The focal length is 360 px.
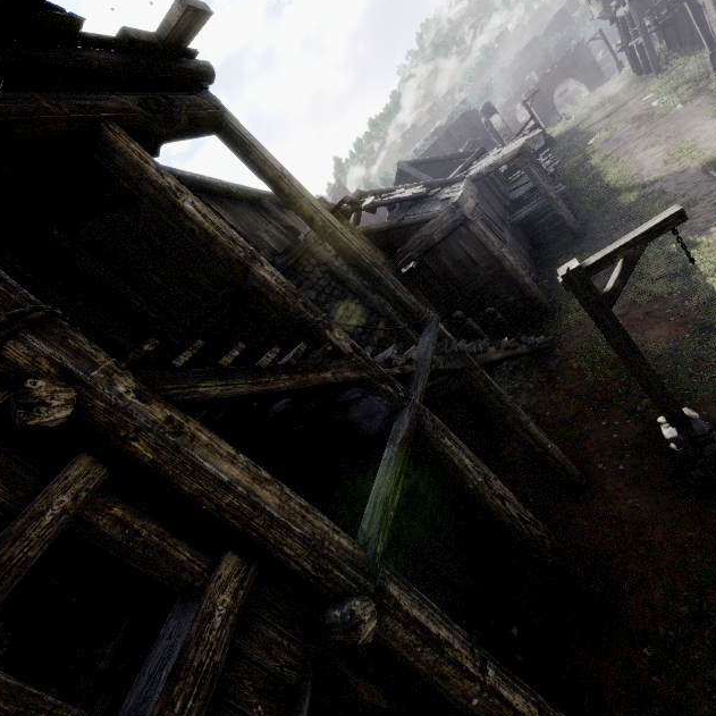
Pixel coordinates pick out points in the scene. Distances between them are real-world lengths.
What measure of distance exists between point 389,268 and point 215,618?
10466 mm

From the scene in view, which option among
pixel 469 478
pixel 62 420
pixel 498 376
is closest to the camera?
pixel 62 420

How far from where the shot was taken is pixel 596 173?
814 inches

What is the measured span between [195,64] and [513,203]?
19892 millimetres

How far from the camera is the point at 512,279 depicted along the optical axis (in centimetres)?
1361

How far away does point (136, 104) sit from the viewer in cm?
416

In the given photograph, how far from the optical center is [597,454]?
27.3 ft

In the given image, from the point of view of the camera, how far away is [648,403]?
27.2 feet

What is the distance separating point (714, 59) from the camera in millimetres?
17904

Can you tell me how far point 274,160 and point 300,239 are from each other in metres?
2.38

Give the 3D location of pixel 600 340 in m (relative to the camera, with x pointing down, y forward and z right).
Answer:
(-0.48, 10.20, 6.81)

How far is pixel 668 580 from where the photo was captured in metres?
5.82

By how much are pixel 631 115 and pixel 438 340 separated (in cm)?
2695

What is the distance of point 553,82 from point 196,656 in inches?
2427

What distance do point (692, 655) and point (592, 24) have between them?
9522cm

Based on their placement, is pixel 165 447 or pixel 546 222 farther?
pixel 546 222

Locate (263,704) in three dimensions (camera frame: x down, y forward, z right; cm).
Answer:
(234, 246, -64)

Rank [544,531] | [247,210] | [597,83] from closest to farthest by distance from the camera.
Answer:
[544,531]
[247,210]
[597,83]

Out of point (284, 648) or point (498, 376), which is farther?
point (498, 376)

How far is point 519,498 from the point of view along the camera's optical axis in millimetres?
8678

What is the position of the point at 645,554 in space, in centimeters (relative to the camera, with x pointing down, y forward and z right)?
(335, 622, 490)

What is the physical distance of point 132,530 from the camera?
2.44 metres

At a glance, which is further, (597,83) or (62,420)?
(597,83)
